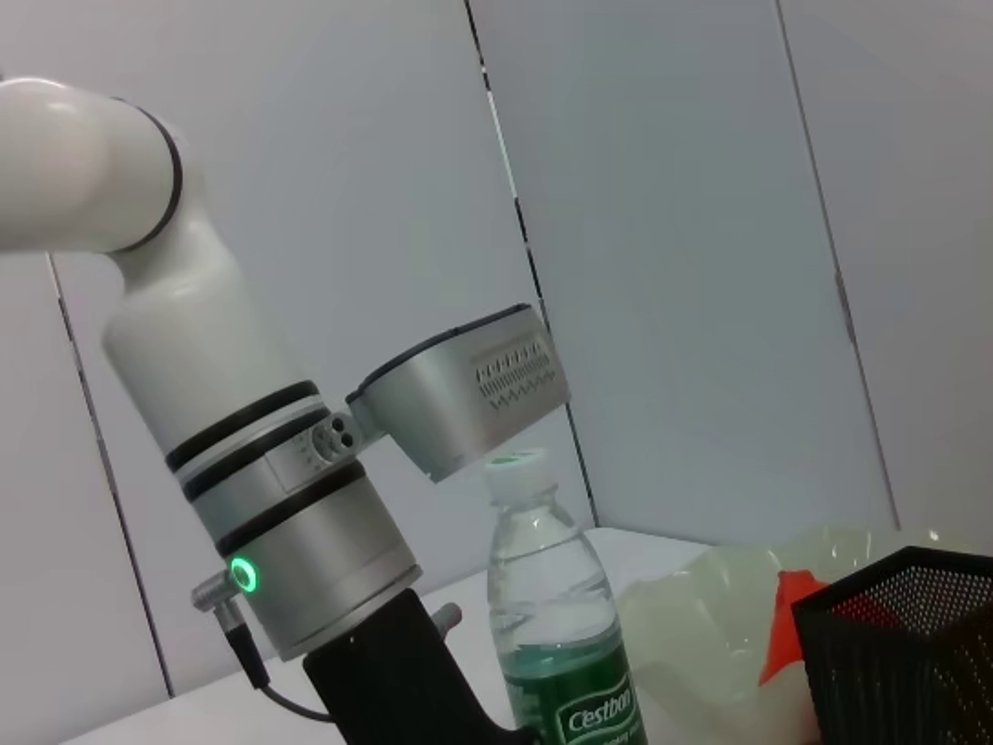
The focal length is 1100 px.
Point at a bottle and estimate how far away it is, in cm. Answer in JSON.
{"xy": [550, 594], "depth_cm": 50.3}
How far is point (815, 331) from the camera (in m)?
0.758
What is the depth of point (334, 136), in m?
0.975
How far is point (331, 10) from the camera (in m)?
0.981
